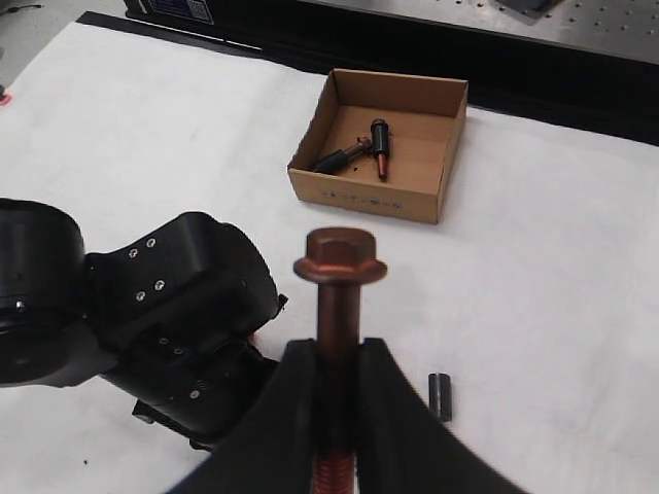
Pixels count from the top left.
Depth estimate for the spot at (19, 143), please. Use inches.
25.0
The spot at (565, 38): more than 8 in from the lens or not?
yes
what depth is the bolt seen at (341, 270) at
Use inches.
3.9
